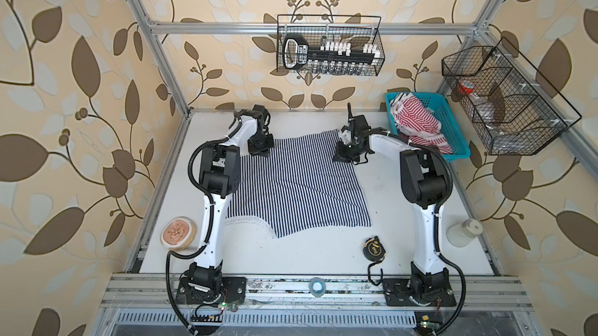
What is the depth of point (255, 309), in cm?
73.1
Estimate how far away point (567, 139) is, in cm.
61.3
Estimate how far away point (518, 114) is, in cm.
73.7
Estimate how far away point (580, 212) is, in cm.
61.9
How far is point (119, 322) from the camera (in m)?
0.71
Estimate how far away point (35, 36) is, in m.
0.55
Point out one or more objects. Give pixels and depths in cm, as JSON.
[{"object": "black white tool rack", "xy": [328, 58], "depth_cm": 85.8}, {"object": "small tape roll on rail", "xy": [318, 287], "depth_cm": 76.5}, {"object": "red cap plastic bottle", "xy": [464, 85], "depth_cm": 89.5}, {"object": "aluminium front rail", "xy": [278, 292], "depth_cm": 76.7}]
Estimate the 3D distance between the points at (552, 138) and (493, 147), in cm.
12.6
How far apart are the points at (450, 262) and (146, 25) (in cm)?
119.3
